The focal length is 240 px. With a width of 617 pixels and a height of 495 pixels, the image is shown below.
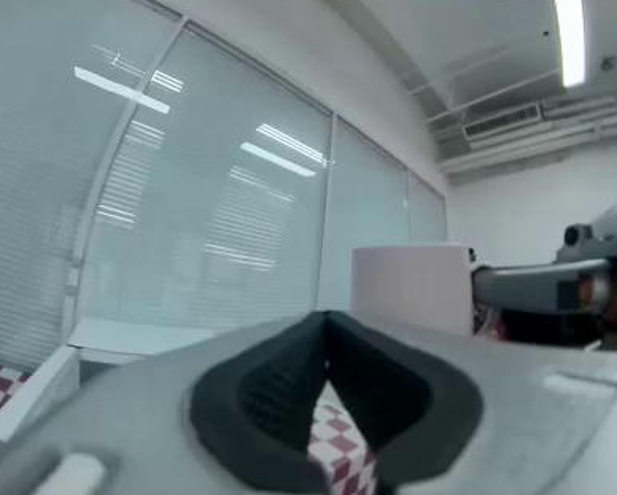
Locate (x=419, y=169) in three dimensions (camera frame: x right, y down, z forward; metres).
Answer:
(1.378, -0.927, 2.693)

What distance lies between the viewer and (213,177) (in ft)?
3.579

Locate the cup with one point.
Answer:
[412, 287]

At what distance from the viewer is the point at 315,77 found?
155.3 centimetres

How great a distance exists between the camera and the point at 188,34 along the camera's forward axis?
2.996ft

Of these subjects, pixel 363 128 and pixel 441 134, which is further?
pixel 441 134

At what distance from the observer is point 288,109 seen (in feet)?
4.612

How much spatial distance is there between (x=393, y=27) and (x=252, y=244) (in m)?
2.575

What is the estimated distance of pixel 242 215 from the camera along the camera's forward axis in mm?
1203

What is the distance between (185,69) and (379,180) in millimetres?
1755

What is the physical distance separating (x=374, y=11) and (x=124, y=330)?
308.6cm

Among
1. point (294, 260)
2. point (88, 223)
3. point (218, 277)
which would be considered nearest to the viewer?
point (88, 223)

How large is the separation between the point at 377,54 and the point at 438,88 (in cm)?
93.0

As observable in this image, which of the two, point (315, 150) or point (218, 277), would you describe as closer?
point (218, 277)

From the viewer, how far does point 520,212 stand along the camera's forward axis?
2.710 meters

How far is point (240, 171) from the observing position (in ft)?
3.904

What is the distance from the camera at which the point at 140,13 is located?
70.9 cm

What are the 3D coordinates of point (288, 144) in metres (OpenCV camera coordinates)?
(-0.127, -0.646, 1.404)
